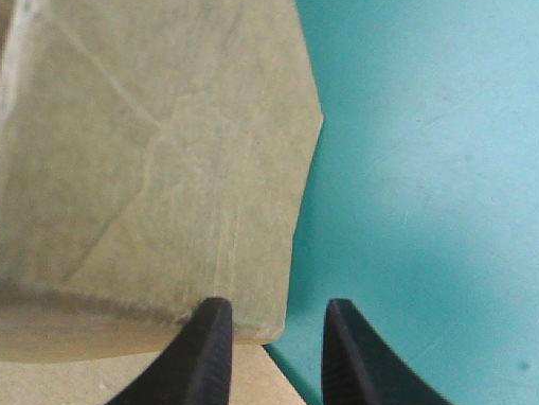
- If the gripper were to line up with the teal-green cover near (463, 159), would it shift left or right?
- Right.
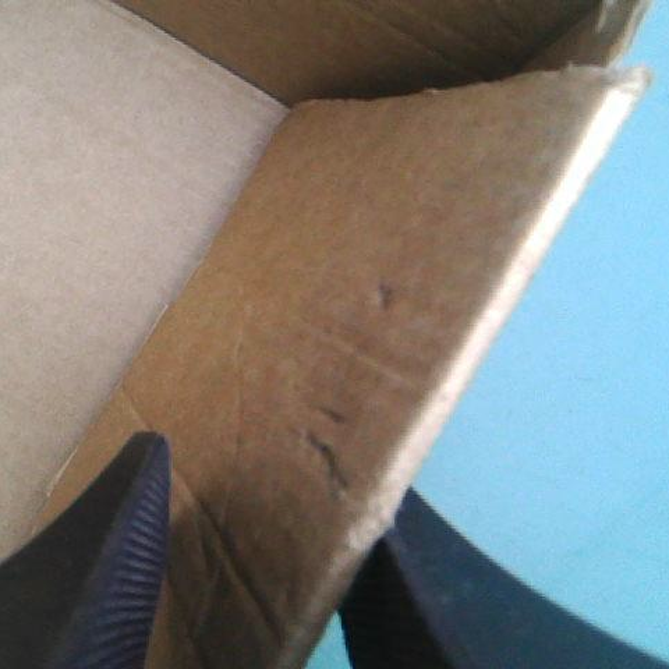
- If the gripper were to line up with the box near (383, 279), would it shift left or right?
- Right.
